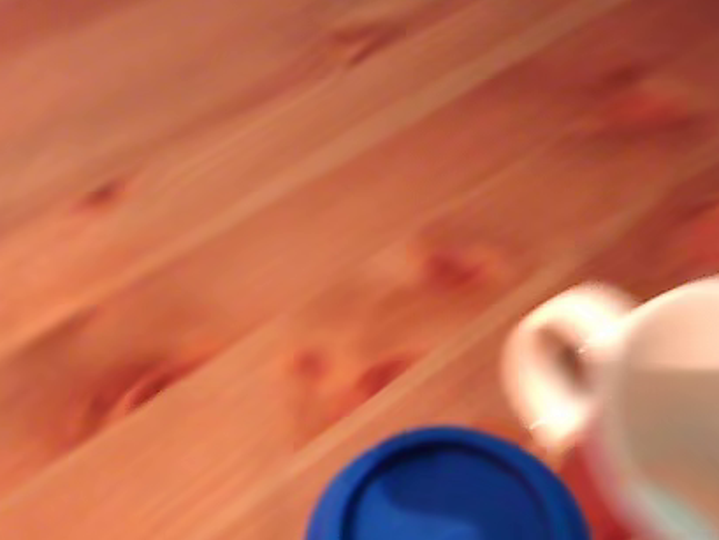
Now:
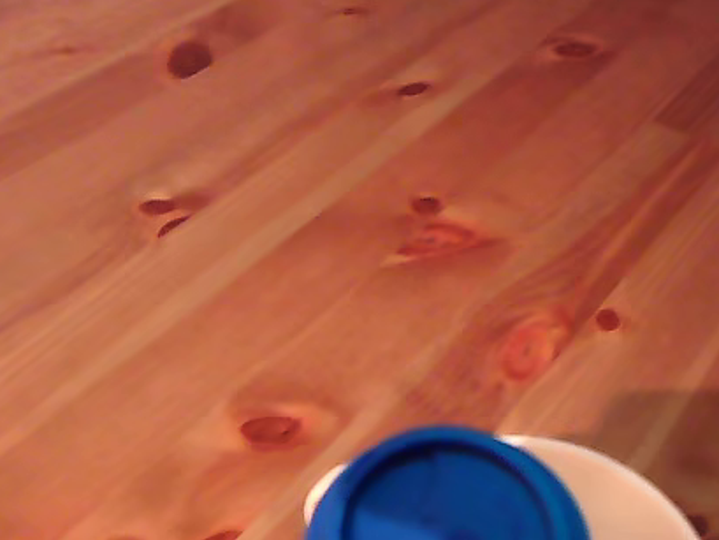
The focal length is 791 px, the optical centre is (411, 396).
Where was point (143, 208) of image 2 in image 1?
[334, 32]
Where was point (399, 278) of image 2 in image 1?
[590, 145]
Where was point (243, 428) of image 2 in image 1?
[424, 264]
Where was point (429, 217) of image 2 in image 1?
[623, 90]
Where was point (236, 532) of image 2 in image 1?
[415, 358]
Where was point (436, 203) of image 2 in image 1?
[632, 77]
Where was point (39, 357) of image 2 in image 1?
[228, 162]
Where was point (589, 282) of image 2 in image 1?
out of view
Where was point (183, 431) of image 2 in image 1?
[366, 256]
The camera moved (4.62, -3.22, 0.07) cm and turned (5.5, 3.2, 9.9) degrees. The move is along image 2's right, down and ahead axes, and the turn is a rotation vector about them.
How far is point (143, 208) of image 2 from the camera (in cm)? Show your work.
In image 1: (334, 32)
Lens distortion: small
Corrected for the turn = (334, 32) rotated by (-5.5, -3.2, -9.9) degrees = (240, 139)
Disparity in x = 240 - 143 = 97 px
Pixels from centre = 240 - 411 = -171 px
Depth = (focal length · move right - pixels from centre · move ahead) / disparity = (791 · 4.62 - (-171) · 0.07) / 97 = (3654.42 - (-11.97)) / 97 = 3666.39 / 97 = 37.8 cm
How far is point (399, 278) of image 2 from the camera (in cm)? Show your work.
In image 1: (590, 145)
Lens distortion: small
Corrected for the turn = (590, 145) rotated by (-5.5, -3.2, -9.9) degrees = (503, 206)
Disparity in x = 503 - 399 = 104 px
Pixels from centre = 503 - 411 = 92 px
Depth = (focal length · move right - pixels from centre · move ahead) / disparity = (791 · 4.62 - 92 · 0.07) / 104 = (3654.42 - 6.44) / 104 = 3647.98 / 104 = 35.1 cm
